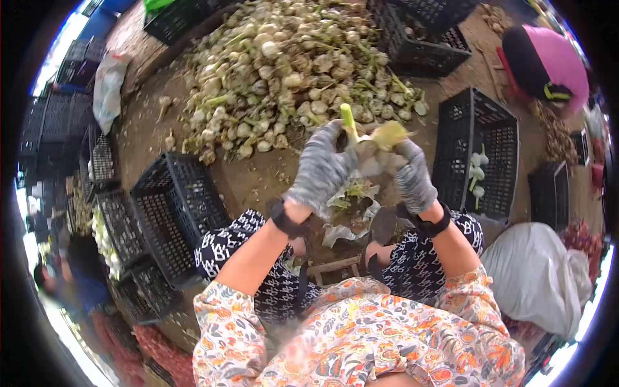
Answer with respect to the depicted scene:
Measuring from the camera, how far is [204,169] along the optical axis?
28.10 inches

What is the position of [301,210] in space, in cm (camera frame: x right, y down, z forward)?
(-1.9, 1.7, 24.5)

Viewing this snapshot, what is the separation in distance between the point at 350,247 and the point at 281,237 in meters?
0.53

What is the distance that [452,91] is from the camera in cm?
66.4

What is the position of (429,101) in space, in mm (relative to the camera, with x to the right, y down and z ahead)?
(481, -406, 673)

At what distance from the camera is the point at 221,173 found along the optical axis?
75.1 cm

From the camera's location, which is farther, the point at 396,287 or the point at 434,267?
the point at 396,287

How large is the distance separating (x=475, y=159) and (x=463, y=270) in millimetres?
636

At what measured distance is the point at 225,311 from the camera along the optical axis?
22.5 cm

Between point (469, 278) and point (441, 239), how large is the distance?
10.1cm

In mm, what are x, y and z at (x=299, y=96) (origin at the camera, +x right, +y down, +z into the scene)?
(-57, -329, 595)

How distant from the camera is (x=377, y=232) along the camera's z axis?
675 millimetres

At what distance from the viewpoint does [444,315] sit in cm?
20.2

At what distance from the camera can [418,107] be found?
2.126ft

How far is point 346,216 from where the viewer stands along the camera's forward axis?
717 mm

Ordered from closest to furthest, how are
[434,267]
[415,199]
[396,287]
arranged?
[415,199]
[434,267]
[396,287]

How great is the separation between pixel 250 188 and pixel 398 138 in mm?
634

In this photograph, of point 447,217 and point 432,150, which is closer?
point 447,217

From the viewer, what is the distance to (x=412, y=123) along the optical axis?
0.69 metres

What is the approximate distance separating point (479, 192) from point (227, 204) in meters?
1.07

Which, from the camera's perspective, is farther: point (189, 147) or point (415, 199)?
point (189, 147)

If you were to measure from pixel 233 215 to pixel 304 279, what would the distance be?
43.9cm

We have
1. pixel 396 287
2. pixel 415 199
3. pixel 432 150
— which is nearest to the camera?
pixel 415 199
